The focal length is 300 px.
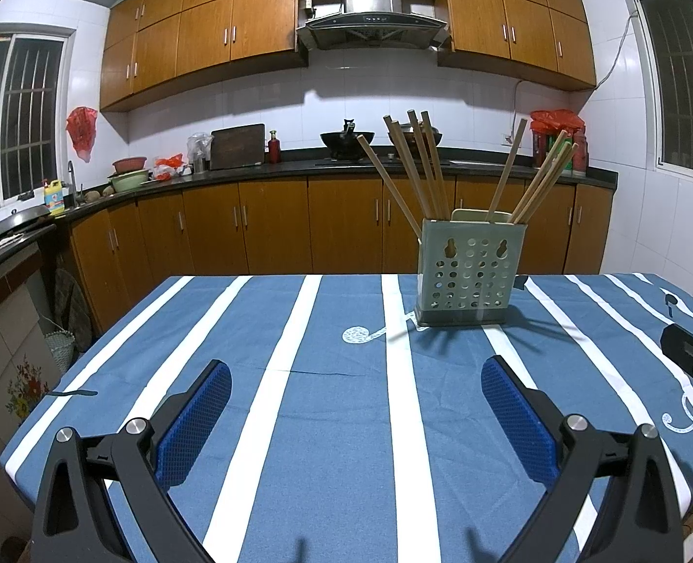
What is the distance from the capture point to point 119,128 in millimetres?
1747

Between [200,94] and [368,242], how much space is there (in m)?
1.729

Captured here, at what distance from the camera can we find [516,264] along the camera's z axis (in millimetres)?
346

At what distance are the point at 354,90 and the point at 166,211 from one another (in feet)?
4.723

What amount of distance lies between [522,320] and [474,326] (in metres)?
0.082

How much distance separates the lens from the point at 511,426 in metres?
0.081

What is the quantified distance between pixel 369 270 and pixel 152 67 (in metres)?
2.041

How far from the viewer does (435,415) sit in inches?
9.93

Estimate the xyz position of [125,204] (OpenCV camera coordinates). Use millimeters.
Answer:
(-1354, -459, 1438)

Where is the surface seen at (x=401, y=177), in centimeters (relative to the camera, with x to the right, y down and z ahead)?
(27.4, -52.0, 143.5)

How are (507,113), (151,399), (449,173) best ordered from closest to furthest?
(151,399), (449,173), (507,113)

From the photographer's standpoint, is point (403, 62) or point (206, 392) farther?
point (403, 62)

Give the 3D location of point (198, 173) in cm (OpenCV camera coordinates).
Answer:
(-106.3, -76.4, 187.6)

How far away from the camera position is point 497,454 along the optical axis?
20.1 cm

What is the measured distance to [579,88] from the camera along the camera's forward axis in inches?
53.46

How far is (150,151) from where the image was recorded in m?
1.938

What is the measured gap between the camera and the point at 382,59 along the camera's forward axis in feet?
5.366

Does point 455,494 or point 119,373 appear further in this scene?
point 119,373

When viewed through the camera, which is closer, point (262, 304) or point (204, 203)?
point (262, 304)

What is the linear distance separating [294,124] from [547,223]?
1.753 meters

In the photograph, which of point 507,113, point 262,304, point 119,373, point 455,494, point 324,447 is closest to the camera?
point 455,494

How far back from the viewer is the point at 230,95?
1773 mm

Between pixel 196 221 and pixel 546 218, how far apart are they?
2043mm
